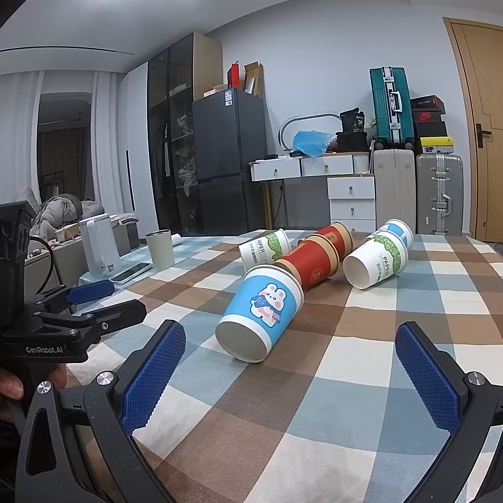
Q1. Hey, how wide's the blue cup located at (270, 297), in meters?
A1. I'd put it at 0.058 m.

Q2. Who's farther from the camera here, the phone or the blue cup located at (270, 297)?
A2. Looks like the phone.

